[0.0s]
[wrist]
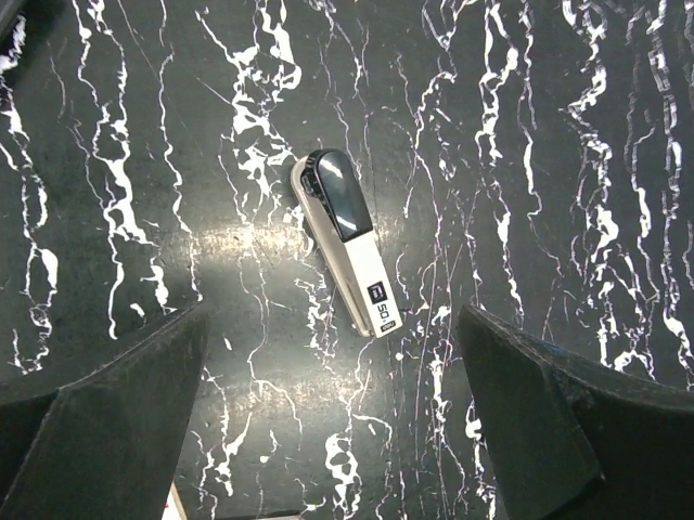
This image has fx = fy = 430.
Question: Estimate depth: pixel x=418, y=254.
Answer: 37.1 centimetres.

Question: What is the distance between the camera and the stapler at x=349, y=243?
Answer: 30.2 centimetres.

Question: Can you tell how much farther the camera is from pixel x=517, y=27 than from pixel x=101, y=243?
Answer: 10.3 centimetres.

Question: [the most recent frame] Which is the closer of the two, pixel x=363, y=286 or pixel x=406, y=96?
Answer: Pixel x=363, y=286.

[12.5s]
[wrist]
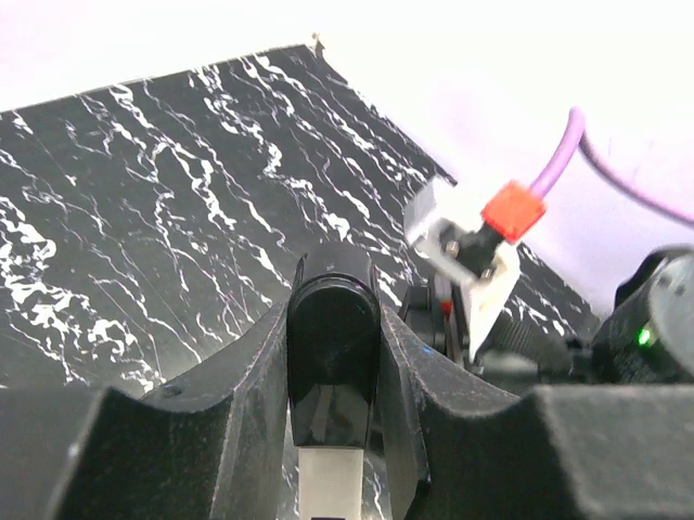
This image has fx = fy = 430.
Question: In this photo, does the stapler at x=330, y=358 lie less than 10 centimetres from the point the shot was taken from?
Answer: No.

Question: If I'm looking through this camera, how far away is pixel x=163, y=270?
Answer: 47.3 centimetres.

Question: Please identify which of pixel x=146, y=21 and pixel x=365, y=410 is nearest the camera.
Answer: Pixel x=365, y=410.

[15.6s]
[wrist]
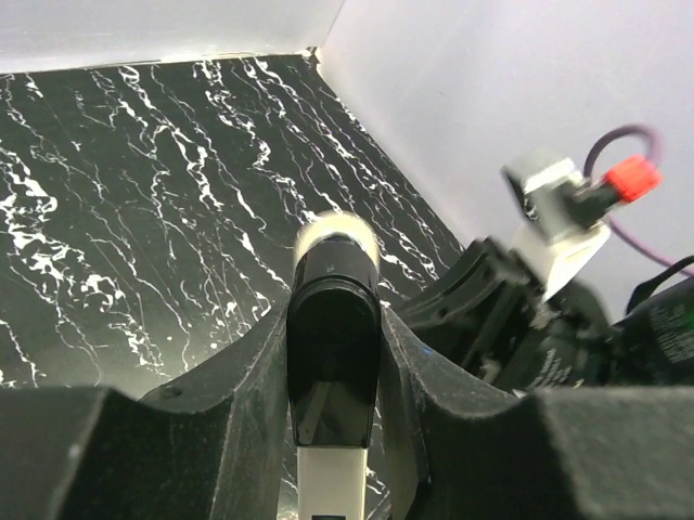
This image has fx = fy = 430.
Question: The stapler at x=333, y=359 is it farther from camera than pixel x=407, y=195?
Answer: No.

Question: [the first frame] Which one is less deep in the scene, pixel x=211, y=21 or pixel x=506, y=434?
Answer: Pixel x=506, y=434.

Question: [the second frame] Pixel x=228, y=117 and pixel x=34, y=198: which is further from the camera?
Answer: Pixel x=228, y=117.

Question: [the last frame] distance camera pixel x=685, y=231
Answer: 59.4 centimetres.

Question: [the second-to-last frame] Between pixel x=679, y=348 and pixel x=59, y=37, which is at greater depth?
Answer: Pixel x=59, y=37.

